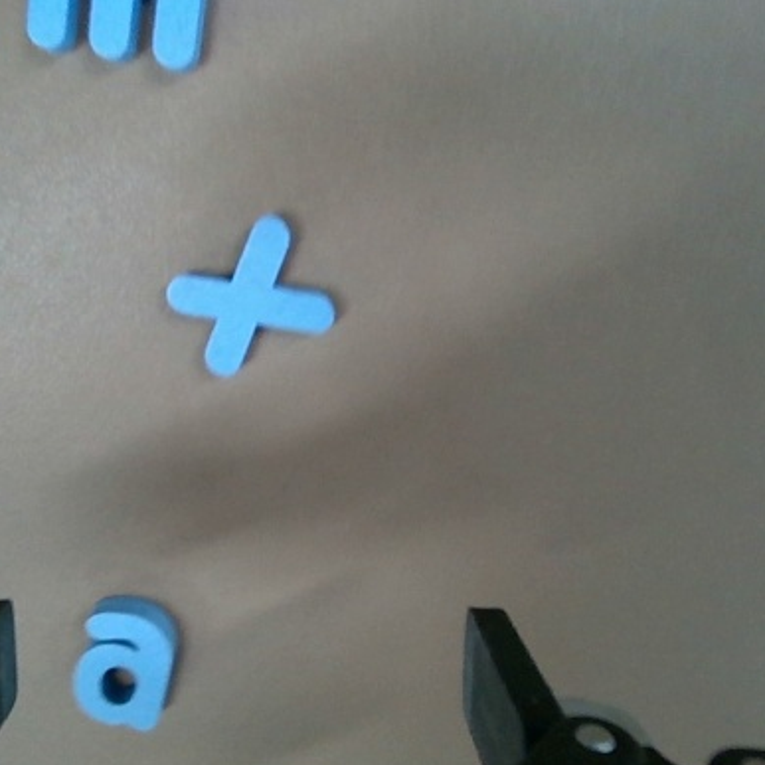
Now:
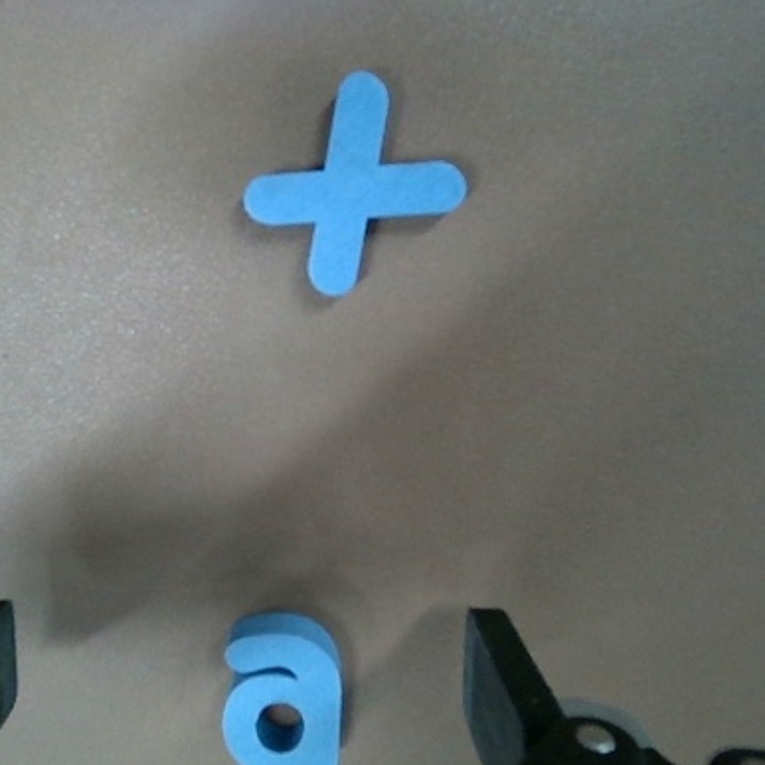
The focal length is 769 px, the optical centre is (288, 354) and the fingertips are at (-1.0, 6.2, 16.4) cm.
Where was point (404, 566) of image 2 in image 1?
[237, 581]
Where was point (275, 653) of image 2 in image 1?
[125, 629]
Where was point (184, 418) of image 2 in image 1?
[91, 438]
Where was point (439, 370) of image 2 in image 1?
[292, 445]
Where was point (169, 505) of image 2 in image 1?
[66, 501]
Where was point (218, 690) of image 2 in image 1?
[76, 648]
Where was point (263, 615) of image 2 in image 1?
[122, 599]
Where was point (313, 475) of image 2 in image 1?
[182, 501]
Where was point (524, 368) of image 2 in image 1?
[357, 456]
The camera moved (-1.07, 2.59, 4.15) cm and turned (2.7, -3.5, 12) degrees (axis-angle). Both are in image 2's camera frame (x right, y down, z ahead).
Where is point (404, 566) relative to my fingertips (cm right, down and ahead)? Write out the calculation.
Match in image 1: (237, 581)
Lens distortion: small
With the camera's turn undone = (237, 581) rotated by (-2.7, 3.5, -12) degrees = (336, 621)
Parallax in x = 336 − 404 = -68 px
Pixels from centre = 336 − 288 = 48 px
Depth = (focal length × move right − pixels from centre × move ahead) ÷ parallax = (769 × (-1.07) − 48 × 4.15) ÷ (-68) = (-822.83 − 199.2) ÷ (-68) = -1022.03 ÷ (-68) = 15.0 cm
Right of the camera = (x − centre x) × depth ÷ focal length = (404 − 288) × 15.0 ÷ 769 = 2.3 cm
Down from the camera = (y − centre y) × depth ÷ focal length = (566 − 354) × 15.0 ÷ 769 = 4.1 cm
Offset = (right, down, depth) − fingertips = (2.3, 4.1, 15.0) − (-1.0, 6.2, 16.4) = (3.3, -2.1, -1.4) cm
Between the fingers? no
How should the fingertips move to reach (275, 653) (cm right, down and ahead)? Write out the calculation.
Match in image 1: (125, 629)
Lens distortion: small
With the camera's turn undone = (125, 629) rotated by (-2.7, 3.5, -12) degrees = (235, 691)
Parallax in x = 235 − 275 = -40 px
Pixels from centre = 235 − 288 = -53 px
Depth = (focal length × move right − pixels from centre × move ahead) ÷ parallax = (769 × (-1.07) − (-53) × 4.15) ÷ (-40) = (-822.83 − (-219.95)) ÷ (-40) = -602.88 ÷ (-40) = 15.1 cm
Right of the camera = (x − centre x) × depth ÷ focal length = (275 − 288) × 15.1 ÷ 769 = -0.3 cm
Down from the camera = (y − centre y) × depth ÷ focal length = (653 − 354) × 15.1 ÷ 769 = 5.9 cm
Offset = (right, down, depth) − fingertips = (-0.3, 5.9, 15.1) − (-1.0, 6.2, 16.4) = (0.7, -0.3, -1.3) cm
Between the fingers? yes
